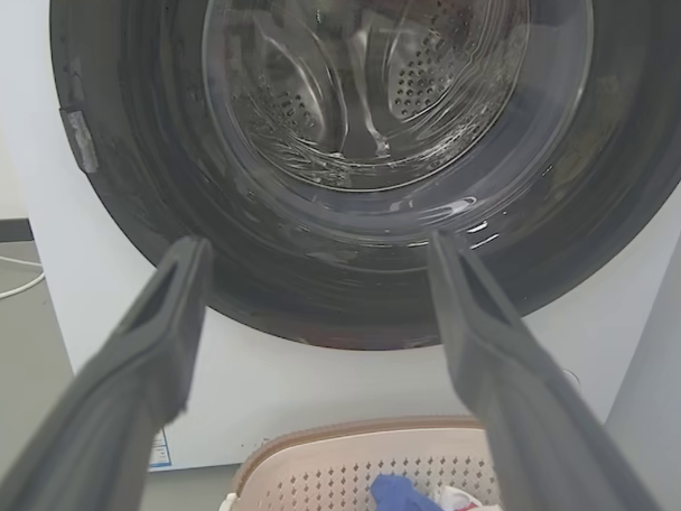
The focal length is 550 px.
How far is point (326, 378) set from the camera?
0.59 m

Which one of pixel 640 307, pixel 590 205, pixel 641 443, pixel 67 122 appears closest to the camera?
pixel 67 122

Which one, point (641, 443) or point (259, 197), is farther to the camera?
point (641, 443)

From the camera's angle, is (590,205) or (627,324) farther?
(627,324)

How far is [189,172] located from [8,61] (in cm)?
14.7

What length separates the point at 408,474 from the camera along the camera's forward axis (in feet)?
1.92

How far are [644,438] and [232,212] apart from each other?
0.62 metres

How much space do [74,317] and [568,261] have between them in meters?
0.45

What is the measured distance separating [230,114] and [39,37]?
5.67 inches

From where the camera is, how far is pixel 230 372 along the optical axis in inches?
22.40

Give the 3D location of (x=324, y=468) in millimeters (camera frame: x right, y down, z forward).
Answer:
(-17, 212, 562)

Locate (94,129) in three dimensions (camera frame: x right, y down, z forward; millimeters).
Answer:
(-173, -88, 379)

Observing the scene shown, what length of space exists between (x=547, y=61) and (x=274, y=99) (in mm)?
236

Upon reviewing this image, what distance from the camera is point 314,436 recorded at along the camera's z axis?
0.55 m

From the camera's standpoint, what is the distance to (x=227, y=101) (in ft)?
1.43

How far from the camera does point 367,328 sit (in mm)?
508

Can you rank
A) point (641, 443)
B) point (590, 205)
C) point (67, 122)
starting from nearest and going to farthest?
point (67, 122) → point (590, 205) → point (641, 443)

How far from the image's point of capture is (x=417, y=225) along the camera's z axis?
50.9 centimetres

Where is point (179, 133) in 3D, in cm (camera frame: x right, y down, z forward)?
(-12.3, -9.2, 41.3)

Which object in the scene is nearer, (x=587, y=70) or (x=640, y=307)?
(x=587, y=70)

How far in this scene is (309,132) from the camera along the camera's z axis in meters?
0.48

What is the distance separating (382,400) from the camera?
2.038ft

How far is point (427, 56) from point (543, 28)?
3.81 inches
